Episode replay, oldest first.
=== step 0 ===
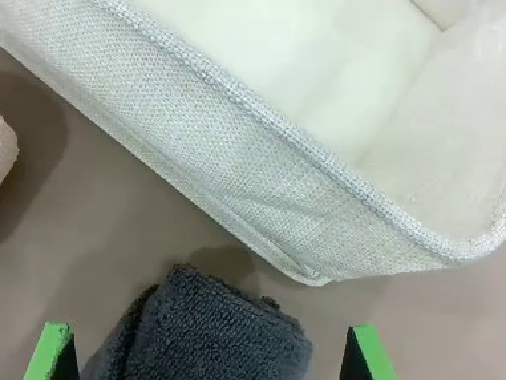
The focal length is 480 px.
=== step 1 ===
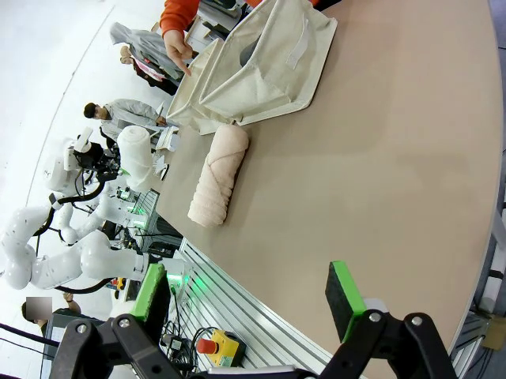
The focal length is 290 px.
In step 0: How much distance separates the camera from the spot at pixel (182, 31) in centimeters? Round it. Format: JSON {"result_cm": 26}
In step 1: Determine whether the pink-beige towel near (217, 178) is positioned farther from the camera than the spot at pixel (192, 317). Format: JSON {"result": false}
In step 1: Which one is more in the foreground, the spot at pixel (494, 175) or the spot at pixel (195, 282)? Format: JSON {"result": "spot at pixel (494, 175)"}
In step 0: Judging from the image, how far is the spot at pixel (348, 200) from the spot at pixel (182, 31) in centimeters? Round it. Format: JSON {"result_cm": 16}
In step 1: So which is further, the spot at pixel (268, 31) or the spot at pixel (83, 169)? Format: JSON {"result": "spot at pixel (83, 169)"}
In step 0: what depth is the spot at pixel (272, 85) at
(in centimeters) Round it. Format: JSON {"result_cm": 26}
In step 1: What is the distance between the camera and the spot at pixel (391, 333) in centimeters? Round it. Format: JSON {"result_cm": 10}
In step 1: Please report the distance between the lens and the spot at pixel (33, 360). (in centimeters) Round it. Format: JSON {"result_cm": 272}
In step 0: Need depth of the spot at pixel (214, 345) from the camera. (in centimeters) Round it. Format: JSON {"result_cm": 19}
